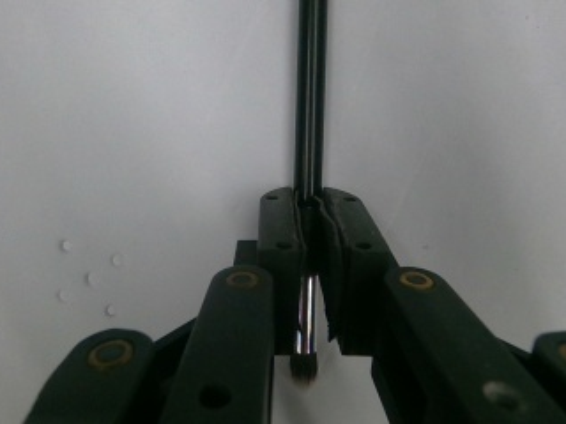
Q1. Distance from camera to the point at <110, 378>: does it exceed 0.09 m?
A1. No

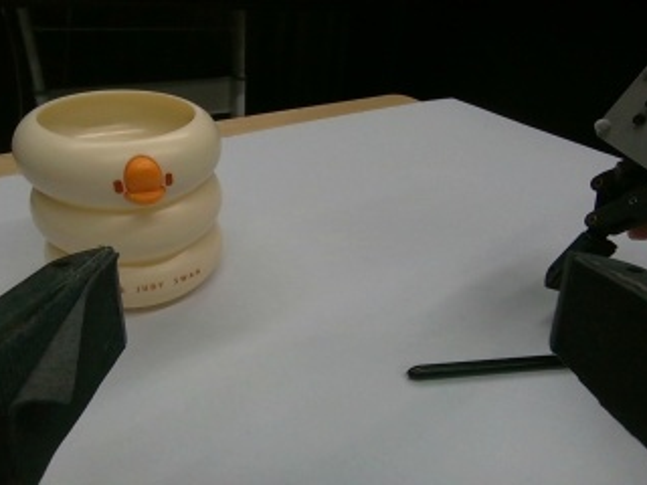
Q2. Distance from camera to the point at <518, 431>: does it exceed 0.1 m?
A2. Yes

